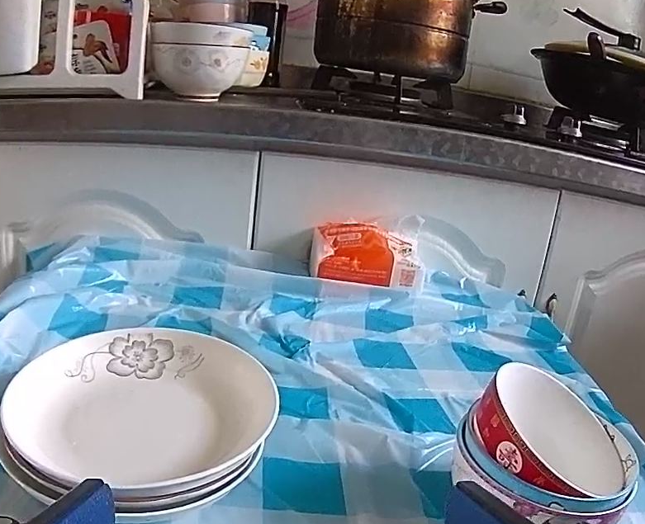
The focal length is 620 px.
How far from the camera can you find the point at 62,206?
70.1cm

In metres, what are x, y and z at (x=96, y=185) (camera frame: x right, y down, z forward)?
(-0.268, -0.098, 0.699)

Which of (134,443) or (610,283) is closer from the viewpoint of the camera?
(134,443)

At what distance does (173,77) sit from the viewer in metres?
0.690

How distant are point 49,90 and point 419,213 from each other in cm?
47.5

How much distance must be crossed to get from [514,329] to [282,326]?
0.272 meters

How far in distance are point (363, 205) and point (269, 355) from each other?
11.32 inches

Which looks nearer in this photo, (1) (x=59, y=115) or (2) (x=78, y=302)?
(2) (x=78, y=302)

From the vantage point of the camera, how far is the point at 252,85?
2.754 ft

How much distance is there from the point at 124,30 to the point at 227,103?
152 mm

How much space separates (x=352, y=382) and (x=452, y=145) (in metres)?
0.343

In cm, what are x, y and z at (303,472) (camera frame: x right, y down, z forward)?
(-1.2, 13.8, 38.7)

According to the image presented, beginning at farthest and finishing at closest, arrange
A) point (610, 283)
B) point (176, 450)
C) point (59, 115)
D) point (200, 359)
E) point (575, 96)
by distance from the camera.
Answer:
1. point (575, 96)
2. point (610, 283)
3. point (59, 115)
4. point (200, 359)
5. point (176, 450)

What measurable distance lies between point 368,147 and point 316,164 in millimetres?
66

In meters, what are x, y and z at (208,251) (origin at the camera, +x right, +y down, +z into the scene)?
(-0.135, -0.014, 0.725)

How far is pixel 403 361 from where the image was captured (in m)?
0.565

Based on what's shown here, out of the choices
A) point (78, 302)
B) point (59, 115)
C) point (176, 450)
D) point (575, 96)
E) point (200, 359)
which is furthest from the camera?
point (575, 96)

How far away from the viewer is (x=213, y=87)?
0.698m

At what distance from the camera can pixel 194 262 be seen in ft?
2.253

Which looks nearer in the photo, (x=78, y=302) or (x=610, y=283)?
(x=78, y=302)

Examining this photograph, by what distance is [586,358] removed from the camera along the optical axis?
88.6 centimetres

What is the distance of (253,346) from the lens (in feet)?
1.781

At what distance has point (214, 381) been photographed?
0.421m
